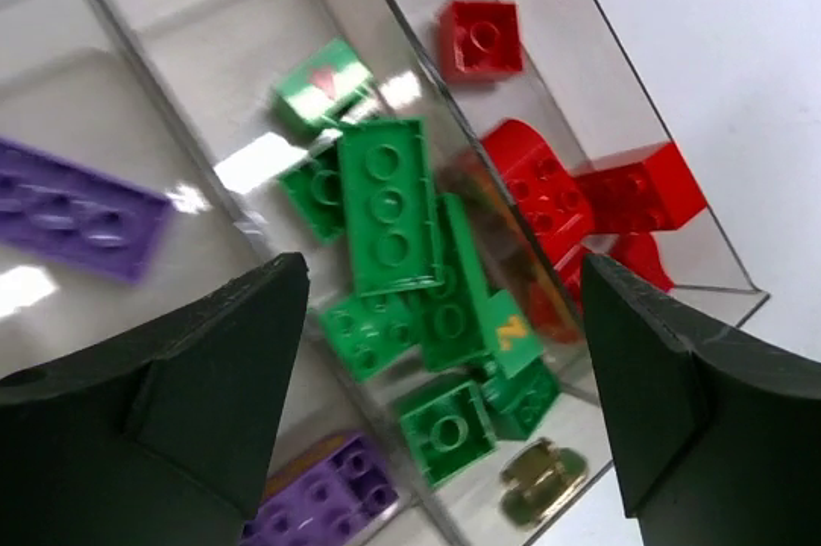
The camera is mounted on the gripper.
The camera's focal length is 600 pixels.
**Question:** Are the gripper fingertips closer than 0.042 metres to the green brick at (331, 79)? True or false?
**Answer:** false

**Question:** Left/right offset of the purple lego at (41, 203) with respect to the end effector? Measure in m.
**Answer:** 0.128 to the left

**Question:** Give me the depth of the purple lego at (41, 203). Measure in m. Leave out the unit.
**Answer:** 0.188

**Question:** What is the fingertip distance to the green lego at (443, 419)? Measure in m. Leave out the unit.
**Answer:** 0.108

